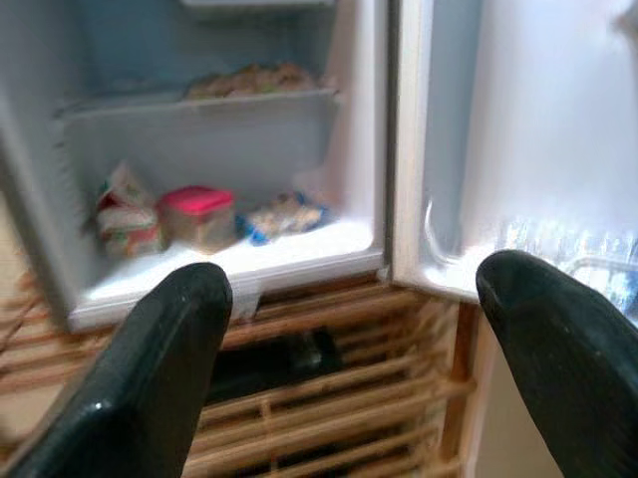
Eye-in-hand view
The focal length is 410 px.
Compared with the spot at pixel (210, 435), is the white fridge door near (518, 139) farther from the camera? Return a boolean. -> False
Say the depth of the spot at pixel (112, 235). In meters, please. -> About 0.499 meters.
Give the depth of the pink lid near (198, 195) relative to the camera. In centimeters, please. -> About 53.1 centimeters.
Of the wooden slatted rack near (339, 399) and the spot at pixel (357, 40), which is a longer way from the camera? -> The wooden slatted rack near (339, 399).
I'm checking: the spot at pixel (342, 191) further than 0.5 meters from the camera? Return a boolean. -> True
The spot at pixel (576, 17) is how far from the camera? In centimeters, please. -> About 29.9 centimeters.
